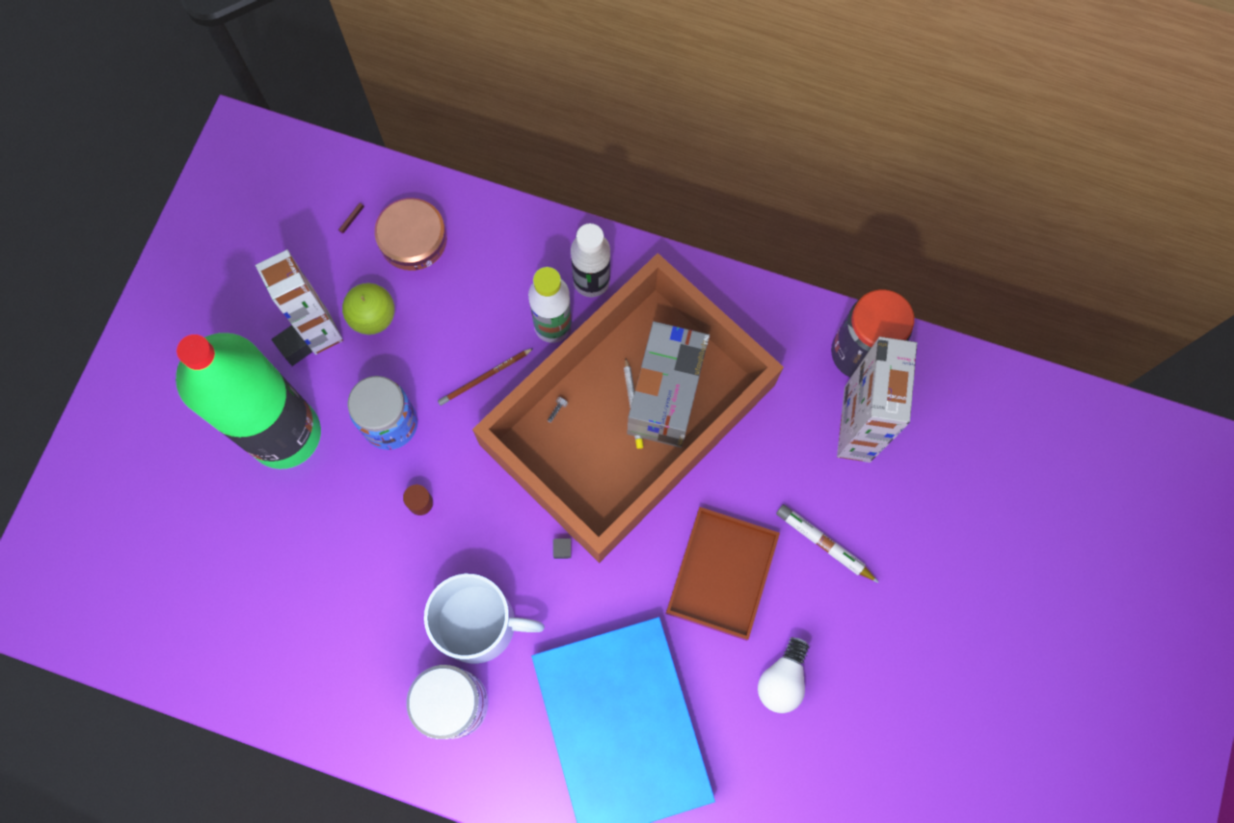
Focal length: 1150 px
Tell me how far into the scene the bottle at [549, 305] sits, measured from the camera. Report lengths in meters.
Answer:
Approximately 1.29 m
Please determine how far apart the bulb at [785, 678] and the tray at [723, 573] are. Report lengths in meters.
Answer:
Approximately 0.14 m
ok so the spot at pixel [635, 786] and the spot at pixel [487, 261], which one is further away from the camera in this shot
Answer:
The spot at pixel [487, 261]
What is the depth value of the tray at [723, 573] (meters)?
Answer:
Approximately 1.32 m
